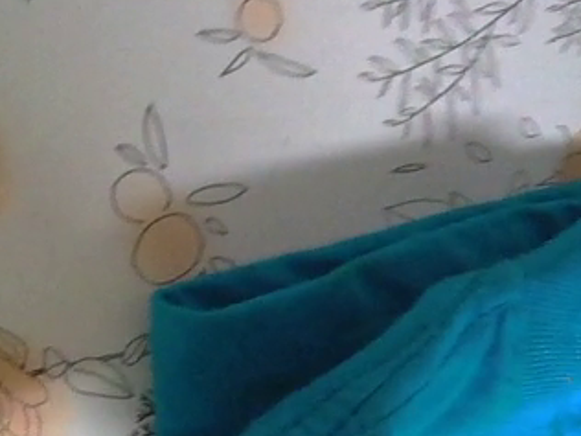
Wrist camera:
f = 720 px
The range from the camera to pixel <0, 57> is 103 millimeters.
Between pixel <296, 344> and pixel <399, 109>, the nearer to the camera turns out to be pixel <296, 344>.
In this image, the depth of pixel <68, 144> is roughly 109 millimeters.
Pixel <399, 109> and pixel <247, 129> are 34 millimeters apart.
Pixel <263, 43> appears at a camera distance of 125 millimeters.
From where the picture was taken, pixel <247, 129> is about 125 millimeters away.
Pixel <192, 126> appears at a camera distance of 119 millimeters.
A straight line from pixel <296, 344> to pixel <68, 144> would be 49 millimeters long.
